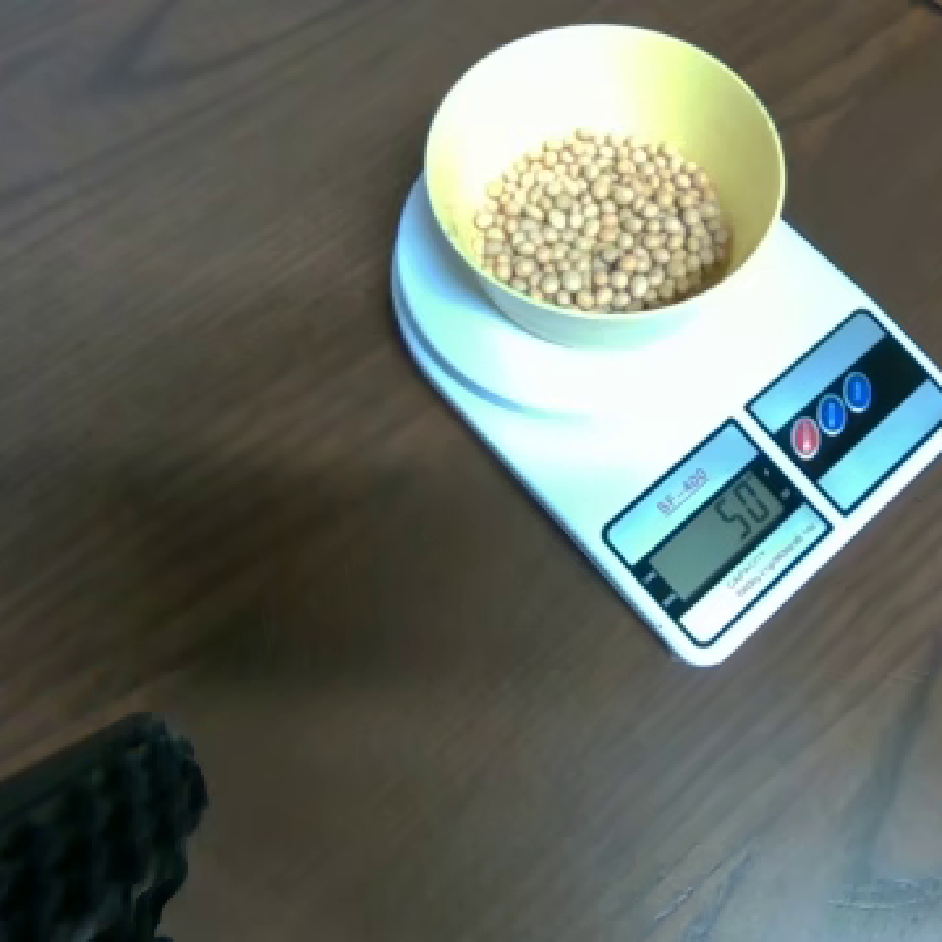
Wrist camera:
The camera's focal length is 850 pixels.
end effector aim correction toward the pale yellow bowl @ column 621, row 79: 0.3 inches right, 2.5 inches up
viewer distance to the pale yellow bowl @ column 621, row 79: 12.3 inches
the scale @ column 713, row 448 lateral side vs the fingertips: right
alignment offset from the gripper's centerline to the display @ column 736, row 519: 1.9 inches right, 3.0 inches down
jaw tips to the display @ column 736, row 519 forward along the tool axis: 7.7 inches
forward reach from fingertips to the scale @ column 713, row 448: 8.4 inches
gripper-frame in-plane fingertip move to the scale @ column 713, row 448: 1.6 inches right, 2.2 inches down
